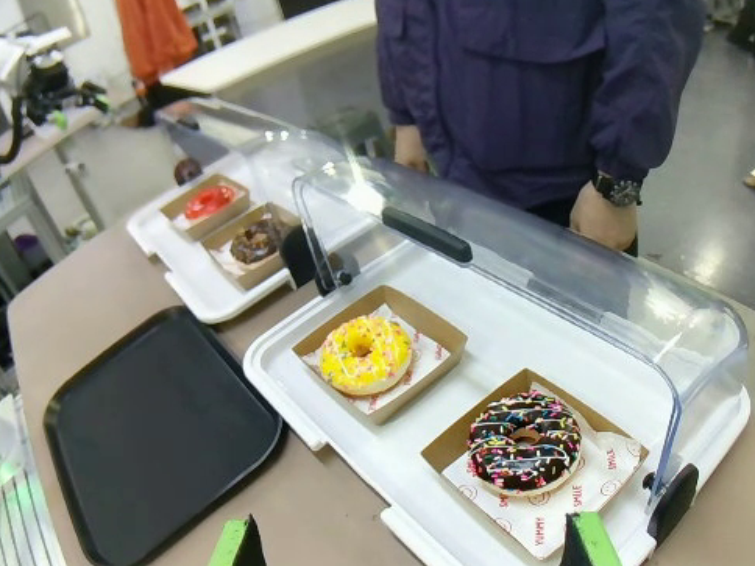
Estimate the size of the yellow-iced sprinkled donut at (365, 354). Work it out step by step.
Real span ≈ 9.4 cm
Opposite edges: (320, 356), (411, 356)
Span in pixels = 411 - 320 = 91 px
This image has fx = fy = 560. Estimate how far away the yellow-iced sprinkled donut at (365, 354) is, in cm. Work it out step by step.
Distance from the camera = focal length * real span / span in pixels = 560 * 9.4 / 91 = 57.8 cm
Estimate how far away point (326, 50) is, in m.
1.481
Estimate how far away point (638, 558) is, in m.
0.370
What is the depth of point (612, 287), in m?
0.365
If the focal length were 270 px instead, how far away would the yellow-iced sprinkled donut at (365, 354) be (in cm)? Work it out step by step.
Distance from the camera = focal length * real span / span in pixels = 270 * 9.4 / 91 = 27.9 cm
